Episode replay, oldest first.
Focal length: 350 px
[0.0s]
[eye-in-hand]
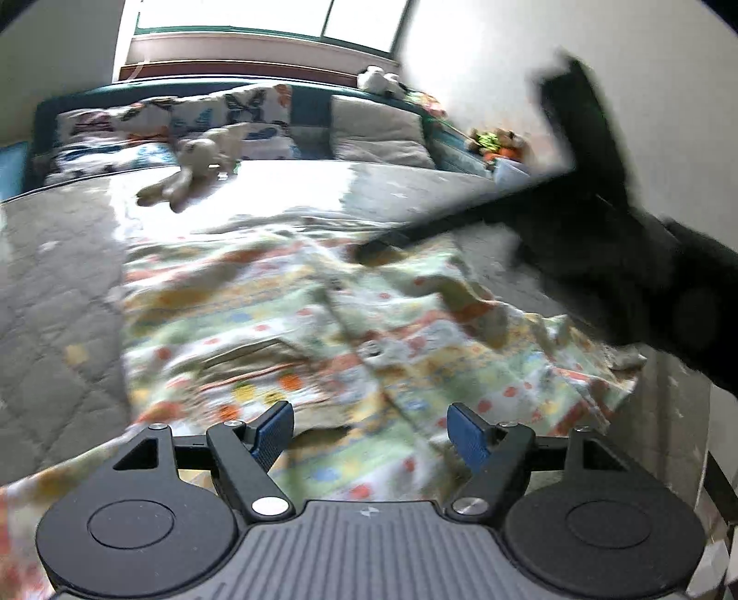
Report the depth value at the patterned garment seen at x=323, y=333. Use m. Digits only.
0.222
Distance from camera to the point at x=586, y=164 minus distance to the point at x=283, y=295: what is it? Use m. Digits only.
-0.102
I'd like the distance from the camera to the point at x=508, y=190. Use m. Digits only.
0.165
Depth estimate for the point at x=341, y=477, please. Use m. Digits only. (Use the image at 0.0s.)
0.145
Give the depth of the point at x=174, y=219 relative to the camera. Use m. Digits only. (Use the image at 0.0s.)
0.284
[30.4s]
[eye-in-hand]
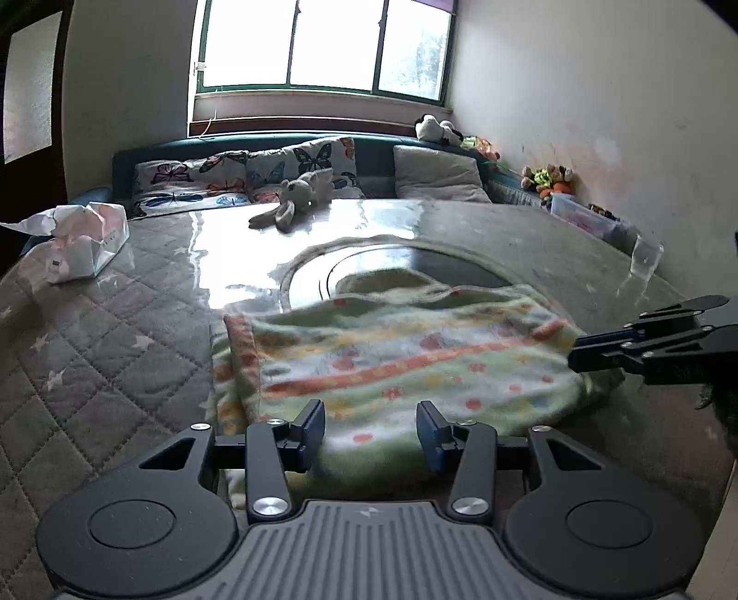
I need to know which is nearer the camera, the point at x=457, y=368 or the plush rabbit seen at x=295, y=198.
point at x=457, y=368
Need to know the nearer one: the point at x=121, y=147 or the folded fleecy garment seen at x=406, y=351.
folded fleecy garment seen at x=406, y=351
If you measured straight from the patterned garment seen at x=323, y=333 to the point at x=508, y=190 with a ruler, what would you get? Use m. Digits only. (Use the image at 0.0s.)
0.143
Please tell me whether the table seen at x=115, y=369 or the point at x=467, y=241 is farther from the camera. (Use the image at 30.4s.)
point at x=467, y=241
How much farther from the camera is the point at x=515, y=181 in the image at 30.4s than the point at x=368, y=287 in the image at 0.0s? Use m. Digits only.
1.669
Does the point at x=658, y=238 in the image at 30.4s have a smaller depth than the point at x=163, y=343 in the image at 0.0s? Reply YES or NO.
NO
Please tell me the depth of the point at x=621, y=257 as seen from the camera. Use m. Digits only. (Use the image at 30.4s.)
0.604
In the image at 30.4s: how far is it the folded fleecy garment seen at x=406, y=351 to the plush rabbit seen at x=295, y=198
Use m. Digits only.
0.376
